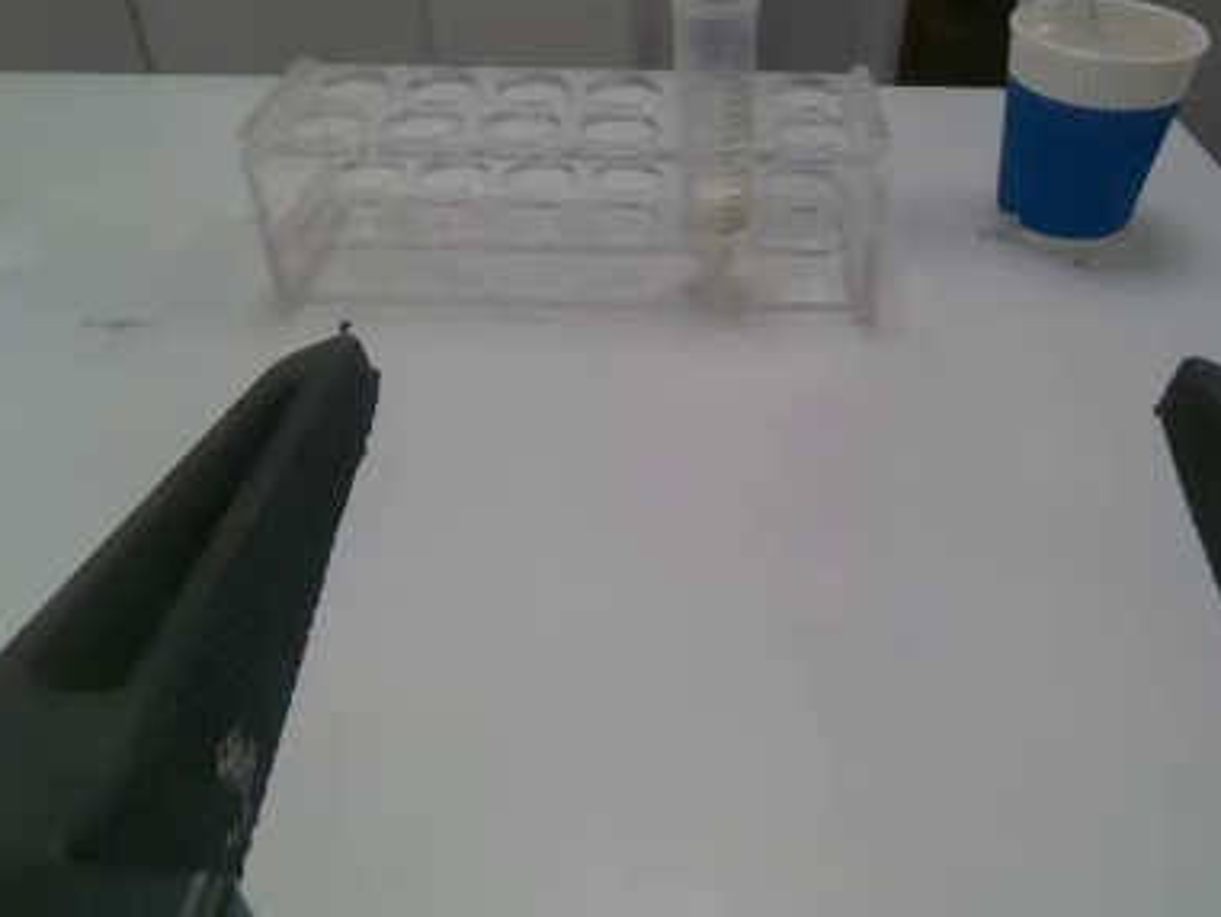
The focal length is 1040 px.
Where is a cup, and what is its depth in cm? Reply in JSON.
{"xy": [1107, 52], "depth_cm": 43.3}
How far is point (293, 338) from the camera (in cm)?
40.3
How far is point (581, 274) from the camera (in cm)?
42.9
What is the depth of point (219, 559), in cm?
8.7
